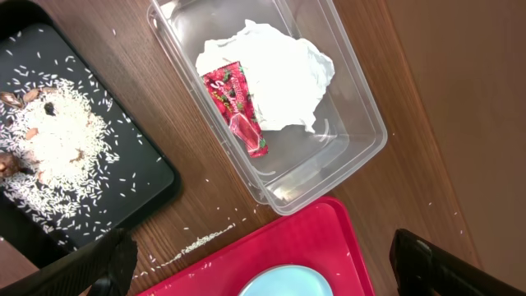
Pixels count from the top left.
[INFO] fingertips to the black tray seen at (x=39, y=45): 15.1 inches
